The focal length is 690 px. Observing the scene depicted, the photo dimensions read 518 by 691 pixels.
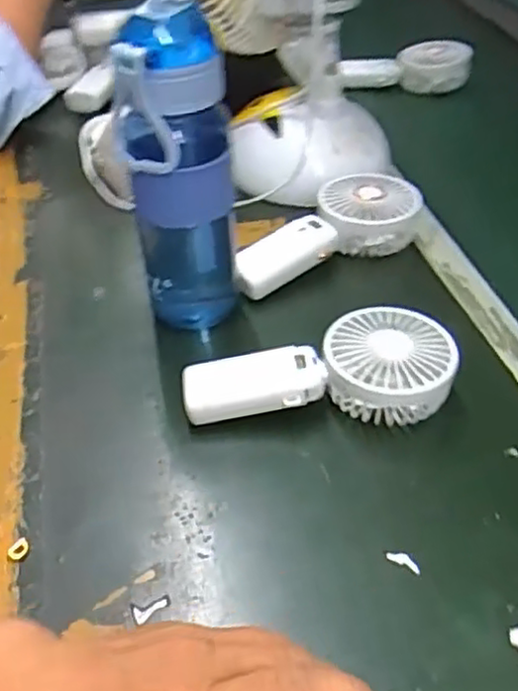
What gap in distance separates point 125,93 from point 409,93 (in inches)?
27.78

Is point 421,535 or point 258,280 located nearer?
point 421,535

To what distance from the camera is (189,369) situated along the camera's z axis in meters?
0.482

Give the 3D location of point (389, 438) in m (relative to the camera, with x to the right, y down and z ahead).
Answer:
(0.088, 0.063, 0.463)

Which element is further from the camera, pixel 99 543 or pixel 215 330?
pixel 215 330

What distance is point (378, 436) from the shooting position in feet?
1.522

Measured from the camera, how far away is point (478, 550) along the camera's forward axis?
0.401m

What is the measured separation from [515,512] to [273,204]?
38.1cm

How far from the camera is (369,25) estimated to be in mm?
1312

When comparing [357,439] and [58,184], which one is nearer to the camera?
[357,439]

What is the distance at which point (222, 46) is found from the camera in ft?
2.245

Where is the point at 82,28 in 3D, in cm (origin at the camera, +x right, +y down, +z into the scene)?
(-22.3, -39.7, 90.1)

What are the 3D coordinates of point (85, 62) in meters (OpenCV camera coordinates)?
(-0.225, -0.363, 0.921)

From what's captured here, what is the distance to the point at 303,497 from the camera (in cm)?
42.7

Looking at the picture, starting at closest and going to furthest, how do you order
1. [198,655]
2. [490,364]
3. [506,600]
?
[198,655] → [506,600] → [490,364]

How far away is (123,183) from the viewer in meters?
0.689

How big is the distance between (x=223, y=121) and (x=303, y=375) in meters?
0.182

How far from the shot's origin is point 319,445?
0.461 m

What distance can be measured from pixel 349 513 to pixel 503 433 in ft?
0.425

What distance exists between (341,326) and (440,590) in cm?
19.0

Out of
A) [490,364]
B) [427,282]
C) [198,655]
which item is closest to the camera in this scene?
[198,655]

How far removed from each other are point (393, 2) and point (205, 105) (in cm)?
107.5

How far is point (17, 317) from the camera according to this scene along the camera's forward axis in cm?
57.2
